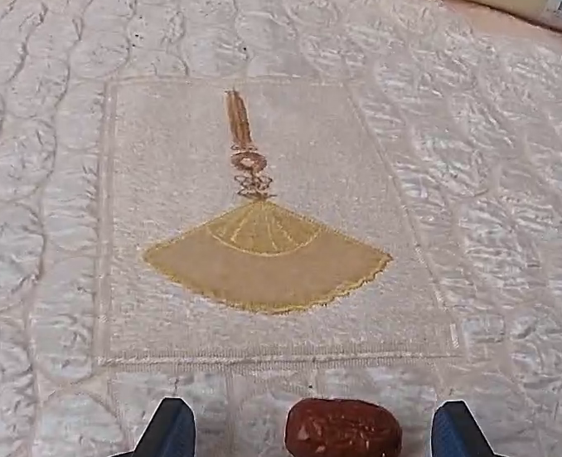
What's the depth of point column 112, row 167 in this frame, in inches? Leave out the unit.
7.1
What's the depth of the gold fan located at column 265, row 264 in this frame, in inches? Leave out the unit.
6.3
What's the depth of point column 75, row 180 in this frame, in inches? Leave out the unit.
6.9
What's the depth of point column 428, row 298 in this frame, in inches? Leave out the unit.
6.1
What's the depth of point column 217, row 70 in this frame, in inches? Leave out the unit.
8.7
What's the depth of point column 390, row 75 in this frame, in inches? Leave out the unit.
9.0
